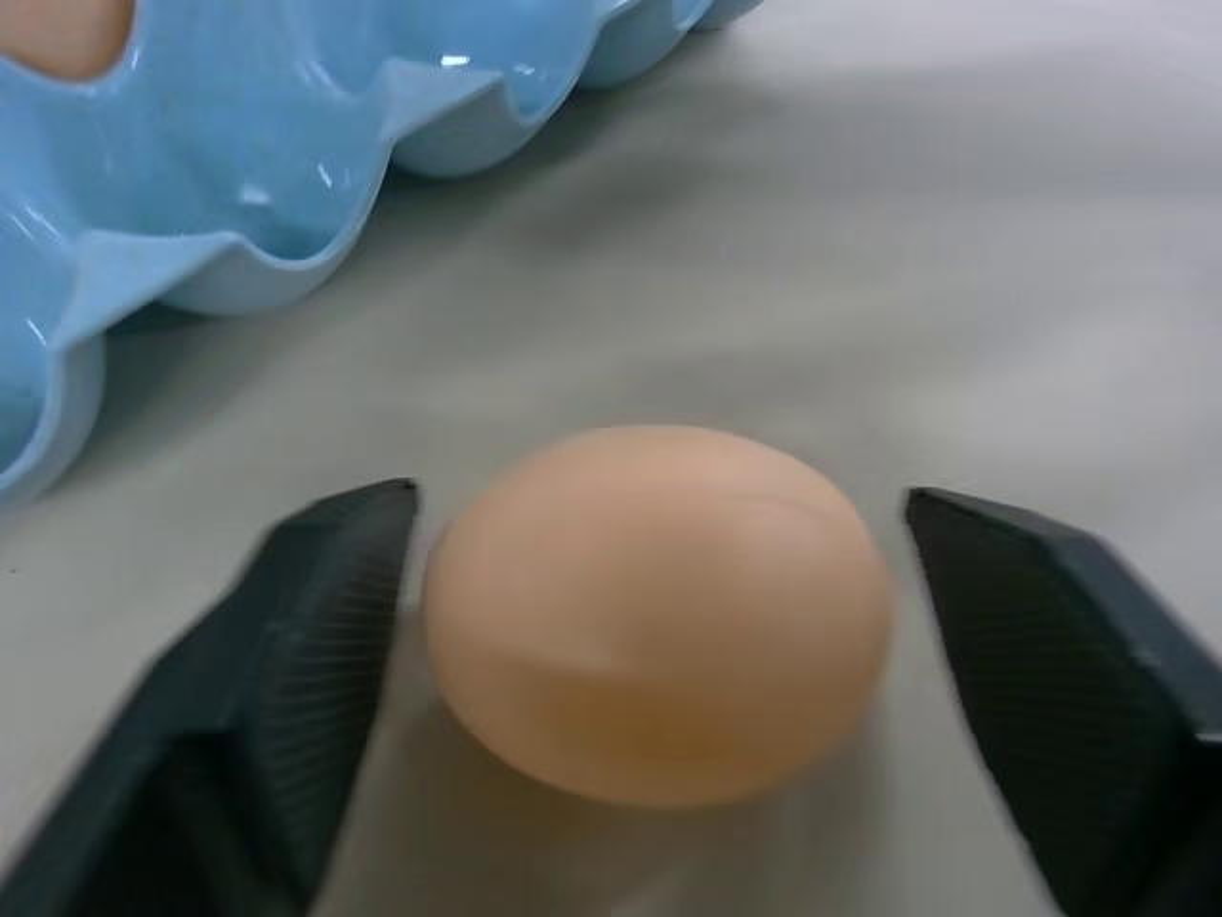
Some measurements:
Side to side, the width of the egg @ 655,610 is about 5.1 cm.
